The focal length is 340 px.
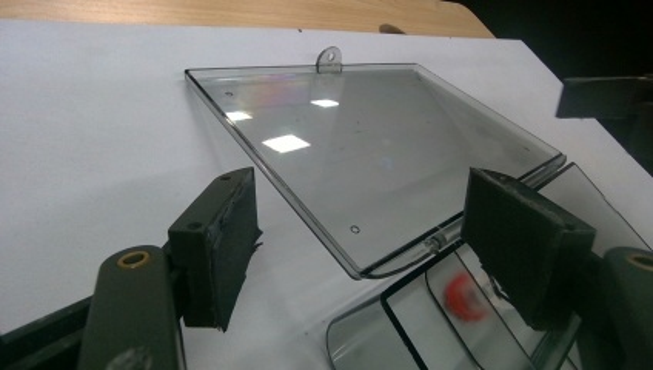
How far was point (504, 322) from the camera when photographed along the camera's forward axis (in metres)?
0.16

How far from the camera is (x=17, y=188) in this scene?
4.04 inches

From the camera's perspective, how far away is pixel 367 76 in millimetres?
231

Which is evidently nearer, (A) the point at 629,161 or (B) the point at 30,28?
(B) the point at 30,28

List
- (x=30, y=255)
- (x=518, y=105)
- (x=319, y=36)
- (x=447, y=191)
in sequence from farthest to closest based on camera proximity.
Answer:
(x=518, y=105), (x=319, y=36), (x=447, y=191), (x=30, y=255)

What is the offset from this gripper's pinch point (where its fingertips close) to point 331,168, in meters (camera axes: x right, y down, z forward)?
(-0.007, -0.010, 0.057)

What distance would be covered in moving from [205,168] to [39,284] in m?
0.06

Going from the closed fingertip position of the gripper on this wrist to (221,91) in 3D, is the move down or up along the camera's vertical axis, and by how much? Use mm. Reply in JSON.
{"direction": "up", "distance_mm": 47}

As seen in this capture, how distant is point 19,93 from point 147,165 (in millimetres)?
49

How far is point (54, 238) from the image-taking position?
100 mm

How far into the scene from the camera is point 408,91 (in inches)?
9.64

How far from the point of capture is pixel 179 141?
137 millimetres

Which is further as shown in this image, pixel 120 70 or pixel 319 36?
pixel 319 36

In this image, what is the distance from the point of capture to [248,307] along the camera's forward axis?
11.5cm

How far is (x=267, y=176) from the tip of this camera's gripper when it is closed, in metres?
0.05

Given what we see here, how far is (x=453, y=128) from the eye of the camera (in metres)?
0.24

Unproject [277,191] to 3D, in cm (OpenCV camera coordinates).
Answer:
(-2.1, 0.3, 14.3)

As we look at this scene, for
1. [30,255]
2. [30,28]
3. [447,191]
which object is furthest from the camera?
[447,191]

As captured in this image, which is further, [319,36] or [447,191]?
[319,36]

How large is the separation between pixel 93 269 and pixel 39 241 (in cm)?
1.7

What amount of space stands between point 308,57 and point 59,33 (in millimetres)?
125

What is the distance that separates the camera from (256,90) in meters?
0.17

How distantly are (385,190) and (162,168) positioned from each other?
0.347 ft

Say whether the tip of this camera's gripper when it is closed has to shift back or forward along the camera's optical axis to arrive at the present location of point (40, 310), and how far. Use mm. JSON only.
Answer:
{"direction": "back", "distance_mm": 21}

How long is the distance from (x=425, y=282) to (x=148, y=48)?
0.17 meters

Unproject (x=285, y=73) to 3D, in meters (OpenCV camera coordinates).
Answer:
(-0.023, -0.064, 0.192)

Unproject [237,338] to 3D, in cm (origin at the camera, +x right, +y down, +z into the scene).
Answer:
(-2.9, 5.0, 10.8)
